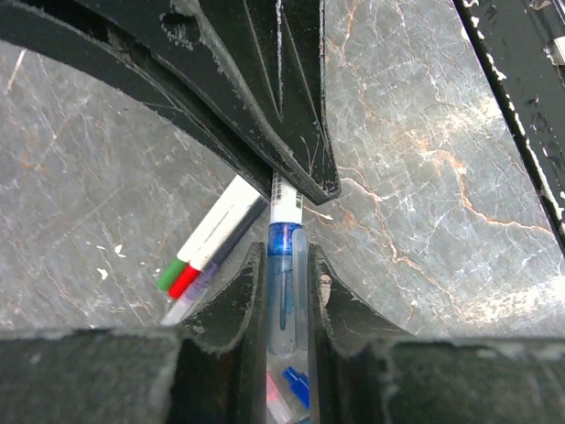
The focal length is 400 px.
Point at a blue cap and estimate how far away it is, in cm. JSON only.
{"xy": [296, 377], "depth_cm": 29.3}
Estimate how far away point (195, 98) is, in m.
0.111
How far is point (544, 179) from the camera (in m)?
0.285
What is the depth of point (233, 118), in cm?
11.2
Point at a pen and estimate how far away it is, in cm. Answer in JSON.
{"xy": [285, 195], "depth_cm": 13.5}
